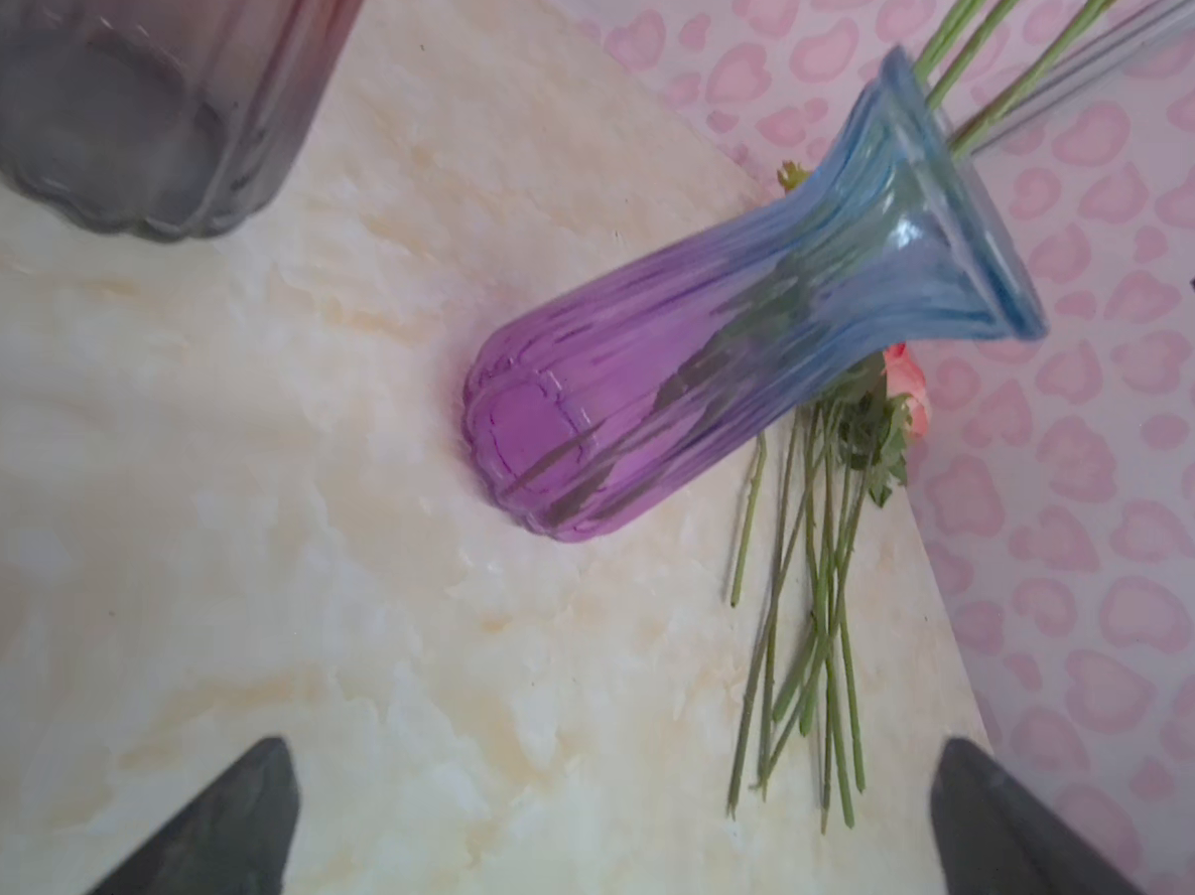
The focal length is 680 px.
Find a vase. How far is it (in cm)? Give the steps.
Pixel: (636, 377)
Edge pixels: (480, 473), (980, 186)
Size in the image = √((980 - 480)² + (473 - 186)²) = 577 px
Actual size ≈ 21.4 cm
Distance = focal length × actual size / size in the image = 680 × 21.4 / 577 = 25.2 cm
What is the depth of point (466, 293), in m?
0.352
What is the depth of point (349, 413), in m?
0.275
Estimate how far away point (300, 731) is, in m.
0.217
